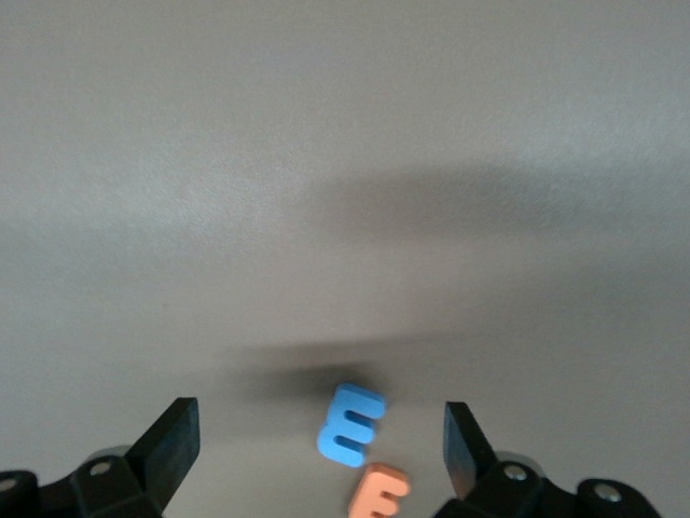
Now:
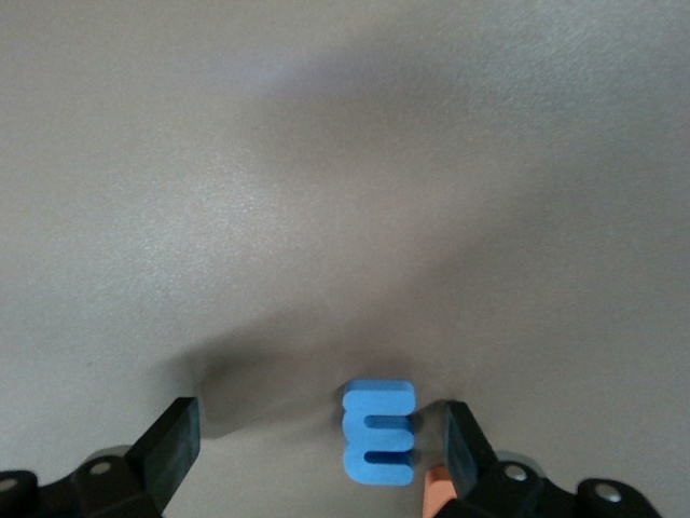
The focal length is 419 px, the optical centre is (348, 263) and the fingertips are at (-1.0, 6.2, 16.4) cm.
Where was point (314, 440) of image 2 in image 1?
[303, 411]
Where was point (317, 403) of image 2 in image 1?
[315, 389]
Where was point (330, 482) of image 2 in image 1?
[302, 448]
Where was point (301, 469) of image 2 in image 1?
[284, 431]
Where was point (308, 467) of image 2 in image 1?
[291, 431]
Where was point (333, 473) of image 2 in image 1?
[307, 442]
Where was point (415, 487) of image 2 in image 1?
[357, 472]
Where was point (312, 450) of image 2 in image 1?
[298, 418]
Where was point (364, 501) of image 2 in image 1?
[321, 470]
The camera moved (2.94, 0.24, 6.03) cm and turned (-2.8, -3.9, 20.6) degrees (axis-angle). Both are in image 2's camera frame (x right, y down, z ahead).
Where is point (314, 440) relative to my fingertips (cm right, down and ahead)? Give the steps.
Same point in image 1: (303, 411)
Lens distortion: small
Without the rotation = (303, 411) rotated by (2.8, 3.9, -20.6) degrees = (382, 390)
Shift in x = 382 - 314 = 68 px
Pixels from centre = 382 - 348 = 34 px
Depth = (focal length × move right - pixels from centre × move ahead) / shift = (419 × 2.94 - 34 × 6.03) / 68 = (1231.86 - 205.02) / 68 = 1026.84 / 68 = 15.1 cm
Right of the camera = (x - centre x) × depth / focal length = (314 - 348) × 15.1 / 419 = -1.2 cm
Down from the camera = (y - centre y) × depth / focal length = (440 - 263) × 15.1 / 419 = 6.4 cm
Offset = (right, down, depth) - fingertips = (-1.2, 6.4, 15.1) - (-1.0, 6.2, 16.4) = (-0.2, 0.2, -1.3) cm
If I closed now, would that point be between the fingertips? yes
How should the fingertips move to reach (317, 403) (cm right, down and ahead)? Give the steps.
Same point in image 1: (315, 389)
Lens distortion: small
Without the rotation = (315, 389) rotated by (2.8, 3.9, -20.6) degrees = (385, 366)
Shift in x = 385 - 317 = 68 px
Pixels from centre = 385 - 348 = 37 px
Depth = (focal length × move right - pixels from centre × move ahead) / shift = (419 × 2.94 - 37 × 6.03) / 68 = (1231.86 - 223.11) / 68 = 1008.75 / 68 = 14.8 cm
Right of the camera = (x - centre x) × depth / focal length = (317 - 348) × 14.8 / 419 = -1.1 cm
Down from the camera = (y - centre y) × depth / focal length = (403 - 263) × 14.8 / 419 = 4.9 cm
Offset = (right, down, depth) - fingertips = (-1.1, 4.9, 14.8) - (-1.0, 6.2, 16.4) = (-0.1, -1.3, -1.6) cm
If I closed now, would that point be between the fingertips? maybe
